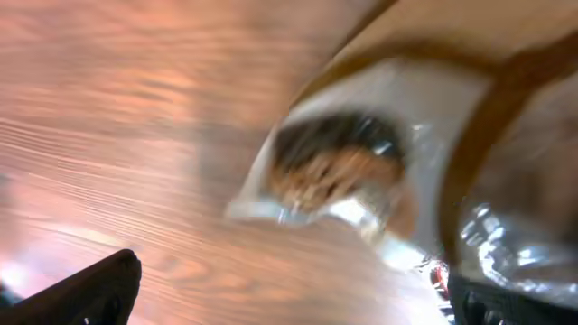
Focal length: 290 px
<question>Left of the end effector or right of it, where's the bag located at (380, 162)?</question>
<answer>Right!</answer>
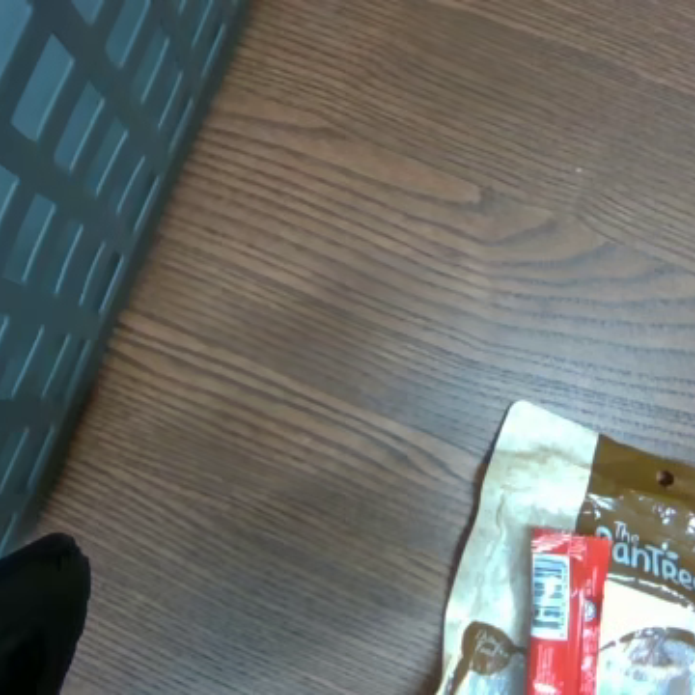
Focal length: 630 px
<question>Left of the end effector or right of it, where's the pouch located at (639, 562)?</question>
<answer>Right!</answer>
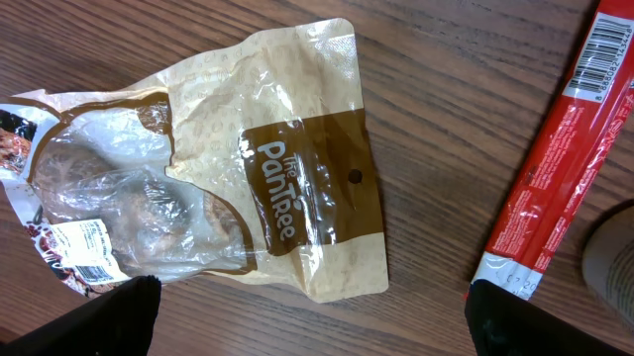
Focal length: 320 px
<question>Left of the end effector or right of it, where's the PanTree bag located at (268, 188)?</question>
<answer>Left!</answer>
